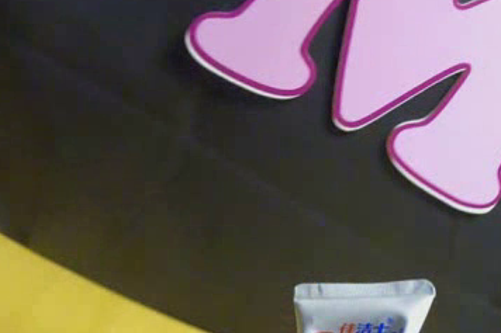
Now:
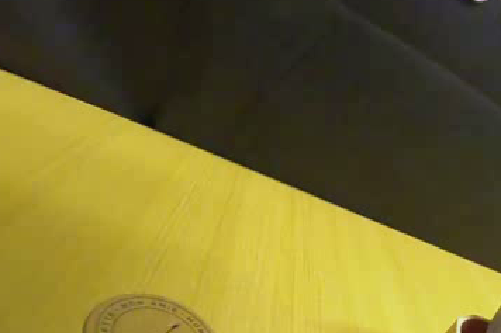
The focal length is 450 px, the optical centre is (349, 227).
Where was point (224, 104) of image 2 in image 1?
[89, 230]
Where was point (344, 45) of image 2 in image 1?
[203, 176]
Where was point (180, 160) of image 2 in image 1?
[47, 285]
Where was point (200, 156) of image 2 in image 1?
[69, 279]
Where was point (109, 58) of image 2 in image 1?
out of view
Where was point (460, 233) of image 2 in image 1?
out of view
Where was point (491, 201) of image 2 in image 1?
out of view
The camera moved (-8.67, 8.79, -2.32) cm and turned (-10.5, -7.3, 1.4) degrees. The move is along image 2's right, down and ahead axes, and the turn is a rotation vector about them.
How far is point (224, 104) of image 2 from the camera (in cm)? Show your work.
Same point in image 1: (89, 230)
Lens distortion: too large to triangulate
Estimated depth ≈ 49.5 cm
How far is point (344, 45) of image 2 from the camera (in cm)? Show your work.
Same point in image 1: (203, 176)
Lens distortion: too large to triangulate
Estimated depth ≈ 44.7 cm
